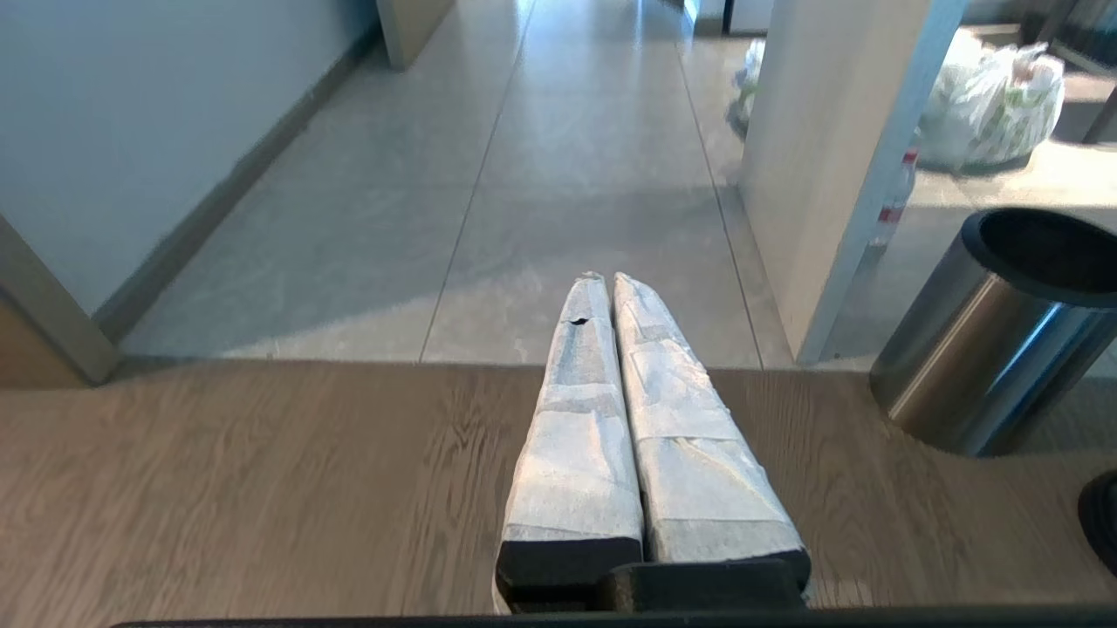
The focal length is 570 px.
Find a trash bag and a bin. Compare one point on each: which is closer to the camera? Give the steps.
Trash bag: at (995, 103), depth: about 137.2 cm
Bin: at (1006, 330), depth: about 71.5 cm
Comparison: 71.5 < 137.2
Answer: bin
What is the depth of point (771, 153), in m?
1.166
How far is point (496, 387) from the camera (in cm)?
98.9
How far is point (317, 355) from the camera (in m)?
1.054
